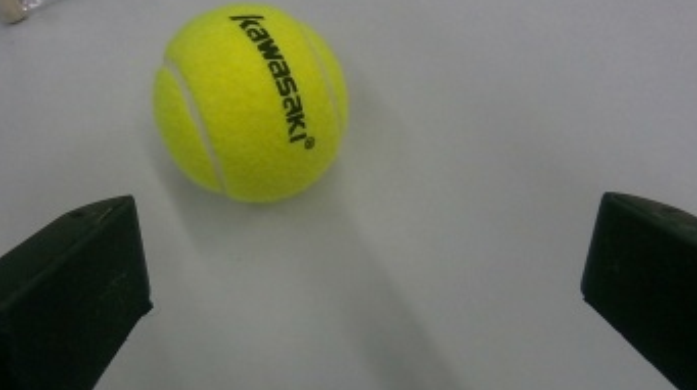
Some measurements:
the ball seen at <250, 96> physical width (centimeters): 5.9
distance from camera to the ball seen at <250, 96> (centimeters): 12.7
